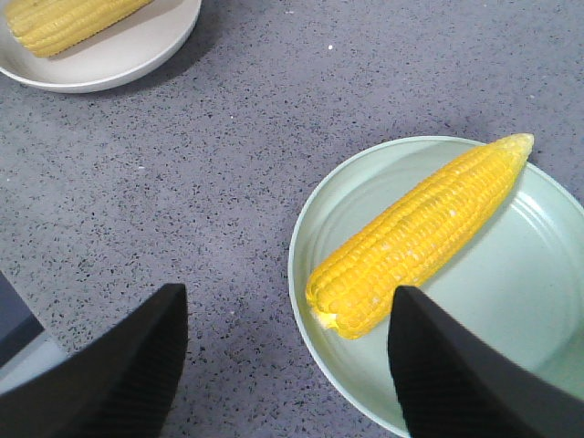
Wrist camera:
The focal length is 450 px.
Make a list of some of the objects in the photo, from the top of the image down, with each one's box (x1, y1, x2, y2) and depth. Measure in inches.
1. white plate: [0, 0, 202, 93], 15.6 in
2. yellow corn cob: [4, 0, 151, 57], 14.5 in
3. yellow corn cob: [306, 134, 534, 339], 9.7 in
4. white plate: [288, 137, 584, 437], 11.4 in

